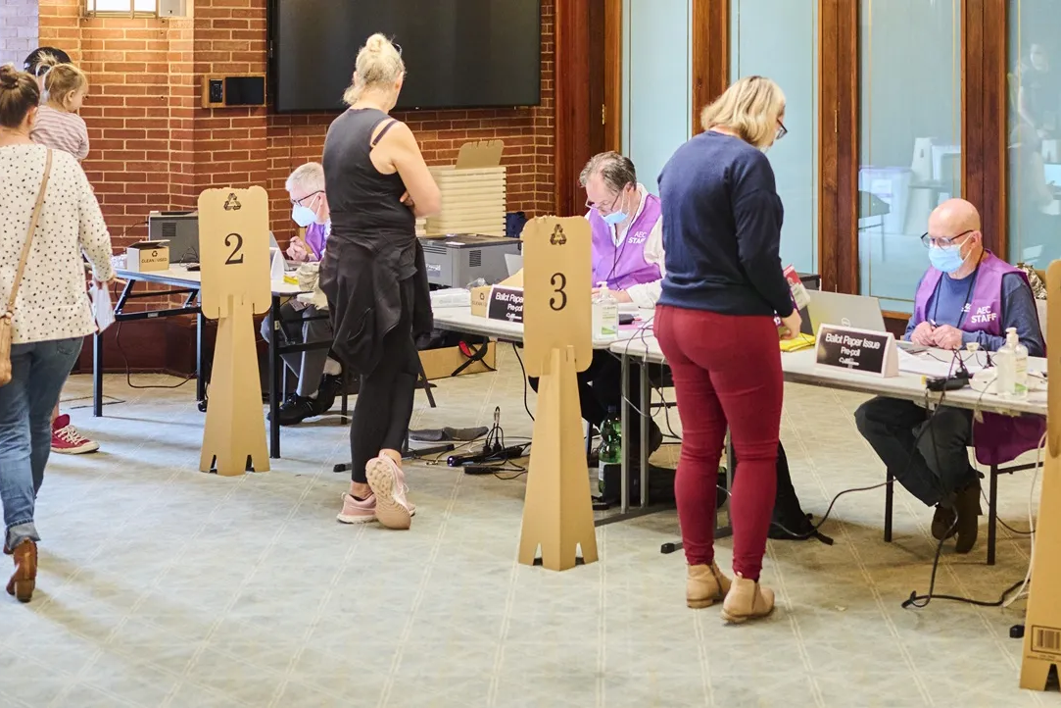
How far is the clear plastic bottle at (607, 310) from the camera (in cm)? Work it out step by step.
Endpoints: (605, 287), (605, 340)
Physical size ≈ 17.0 cm
Size in the image = 340 - 287 = 53 px
Focal length ≈ 1760 px
Depth = focal length × physical size / size in the image = 1760 × 17.0 / 53 = 564.5 cm
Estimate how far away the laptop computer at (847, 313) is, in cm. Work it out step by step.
Endpoints: (808, 311), (881, 310)
Physical size ≈ 22.3 cm
Size in the image = √((881 - 808)² + (311 - 310)²) = 73 px
Depth = focal length × physical size / size in the image = 1760 × 22.3 / 73 = 537.6 cm
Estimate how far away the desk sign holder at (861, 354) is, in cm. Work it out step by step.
Endpoints: (815, 347), (898, 358)
Physical size ≈ 23.4 cm
Size in the image = √((898 - 815)² + (358 - 347)²) = 84 px
Depth = focal length × physical size / size in the image = 1760 × 23.4 / 84 = 490.3 cm
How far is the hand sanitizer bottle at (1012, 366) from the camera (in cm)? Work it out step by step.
Endpoints: (1011, 327), (1010, 395)
Physical size ≈ 17.6 cm
Size in the image = √((1011 - 1010)² + (395 - 327)²) = 68 px
Depth = focal length × physical size / size in the image = 1760 × 17.6 / 68 = 455.5 cm
